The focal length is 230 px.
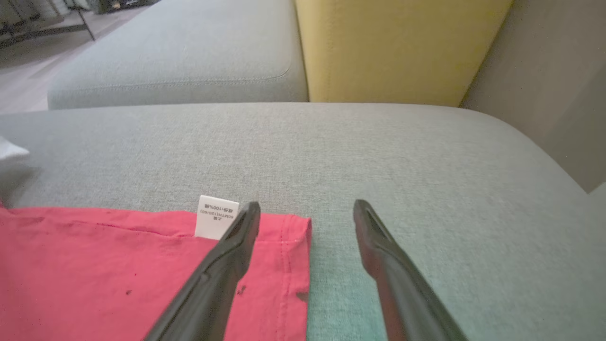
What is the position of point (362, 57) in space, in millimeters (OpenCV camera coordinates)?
(98, -219, 383)

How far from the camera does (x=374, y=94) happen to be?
432mm

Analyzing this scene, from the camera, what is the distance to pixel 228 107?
32.0 centimetres

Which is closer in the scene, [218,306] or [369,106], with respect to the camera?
[218,306]

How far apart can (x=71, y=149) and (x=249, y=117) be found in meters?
0.20

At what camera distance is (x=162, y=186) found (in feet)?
0.67

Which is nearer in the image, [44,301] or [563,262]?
[44,301]

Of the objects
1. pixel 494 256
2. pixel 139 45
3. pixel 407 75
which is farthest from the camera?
pixel 139 45

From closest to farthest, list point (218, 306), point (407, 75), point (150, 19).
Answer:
point (218, 306) → point (407, 75) → point (150, 19)

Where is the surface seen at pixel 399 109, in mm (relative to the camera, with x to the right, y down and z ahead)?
(136, -115, 332)

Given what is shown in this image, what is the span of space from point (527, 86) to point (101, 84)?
75.6 cm

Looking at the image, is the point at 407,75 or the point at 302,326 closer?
the point at 302,326

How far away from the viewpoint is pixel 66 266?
0.495 feet

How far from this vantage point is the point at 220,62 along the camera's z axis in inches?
18.35

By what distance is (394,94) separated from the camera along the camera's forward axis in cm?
43.4

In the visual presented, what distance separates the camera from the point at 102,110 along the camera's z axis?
31.3cm

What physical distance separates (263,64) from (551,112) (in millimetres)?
490

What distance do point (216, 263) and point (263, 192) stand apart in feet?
0.42

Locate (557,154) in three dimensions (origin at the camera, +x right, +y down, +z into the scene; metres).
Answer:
(0.390, -0.054, 0.341)

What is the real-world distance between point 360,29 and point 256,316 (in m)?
0.40

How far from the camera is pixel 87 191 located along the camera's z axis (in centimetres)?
19.9

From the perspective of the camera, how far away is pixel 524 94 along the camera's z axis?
353 mm

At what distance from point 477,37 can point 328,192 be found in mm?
394
